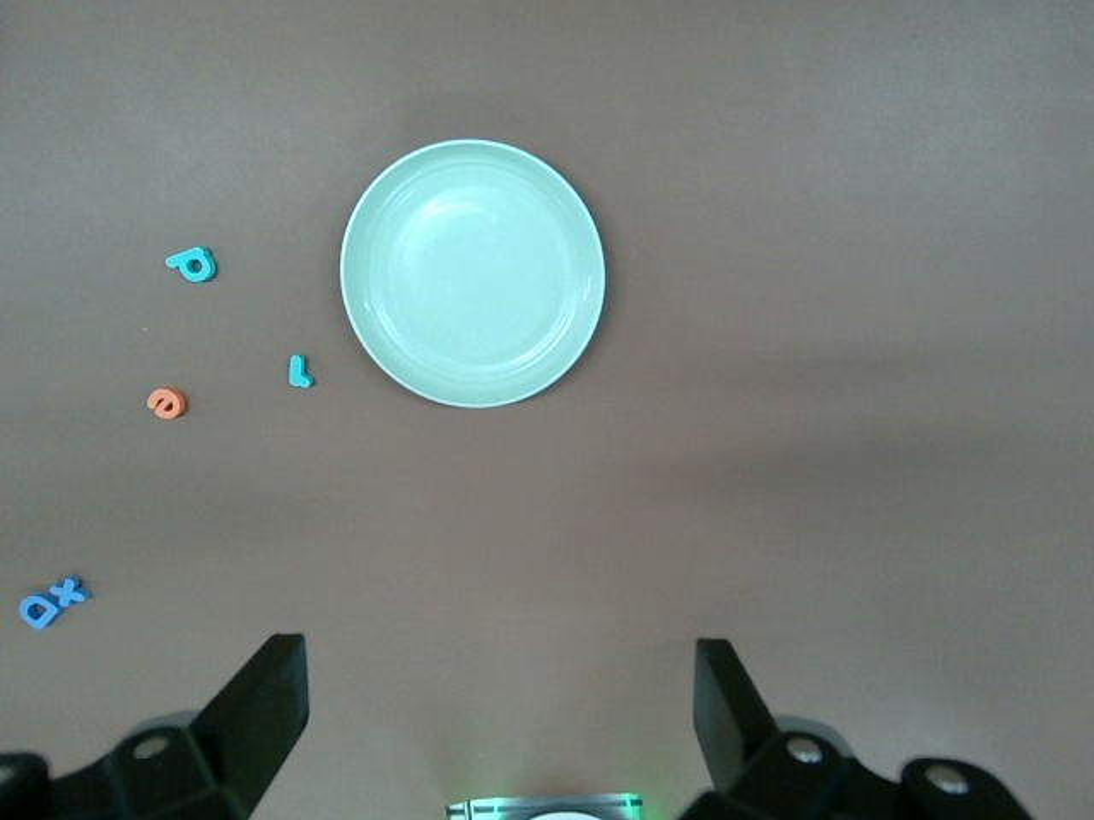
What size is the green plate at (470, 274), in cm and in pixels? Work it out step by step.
Real size ≈ 20.0 cm
Edges: (473, 139), (473, 407)
Apparent size = 407 − 139 = 268 px
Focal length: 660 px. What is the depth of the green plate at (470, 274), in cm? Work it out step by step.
Distance from the camera = focal length × real size / apparent size = 660 × 20.0 / 268 = 49.3 cm
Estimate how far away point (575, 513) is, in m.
0.577
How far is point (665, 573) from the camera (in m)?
0.594
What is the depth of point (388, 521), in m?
0.579
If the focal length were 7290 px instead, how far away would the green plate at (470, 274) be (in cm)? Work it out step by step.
Distance from the camera = focal length × real size / apparent size = 7290 × 20.0 / 268 = 544.0 cm
